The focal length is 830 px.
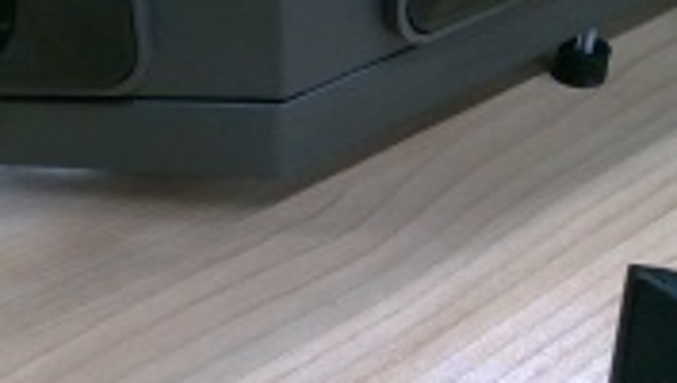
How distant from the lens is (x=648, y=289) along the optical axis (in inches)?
3.73

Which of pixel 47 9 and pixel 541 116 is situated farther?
pixel 541 116

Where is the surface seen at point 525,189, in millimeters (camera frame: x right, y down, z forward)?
(43, 0, 208)

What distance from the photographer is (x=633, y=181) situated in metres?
0.212

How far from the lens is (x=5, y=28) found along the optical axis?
156 millimetres

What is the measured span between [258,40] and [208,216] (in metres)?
0.049

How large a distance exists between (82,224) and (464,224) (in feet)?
0.289

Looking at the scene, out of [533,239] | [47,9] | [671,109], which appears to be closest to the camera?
[47,9]

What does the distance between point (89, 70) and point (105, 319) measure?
0.166 ft

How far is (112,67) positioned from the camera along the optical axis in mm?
161

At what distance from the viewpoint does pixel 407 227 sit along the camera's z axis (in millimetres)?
194

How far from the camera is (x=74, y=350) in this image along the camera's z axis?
0.518ft

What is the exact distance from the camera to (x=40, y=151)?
0.586 ft

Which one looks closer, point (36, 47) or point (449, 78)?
point (36, 47)

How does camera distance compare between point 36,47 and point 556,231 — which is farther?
point 556,231

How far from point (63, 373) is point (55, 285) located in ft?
0.083

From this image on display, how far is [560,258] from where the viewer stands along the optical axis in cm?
18.9

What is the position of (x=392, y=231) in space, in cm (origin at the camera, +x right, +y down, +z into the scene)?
(1.1, 0.9, 19.2)

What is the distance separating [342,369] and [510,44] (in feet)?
0.333

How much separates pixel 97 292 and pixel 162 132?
3.7 cm

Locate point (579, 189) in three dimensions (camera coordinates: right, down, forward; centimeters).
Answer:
(5.6, 0.0, 20.9)

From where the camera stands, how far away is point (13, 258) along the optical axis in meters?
0.177

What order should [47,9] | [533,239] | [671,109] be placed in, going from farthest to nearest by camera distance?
[671,109] > [533,239] > [47,9]
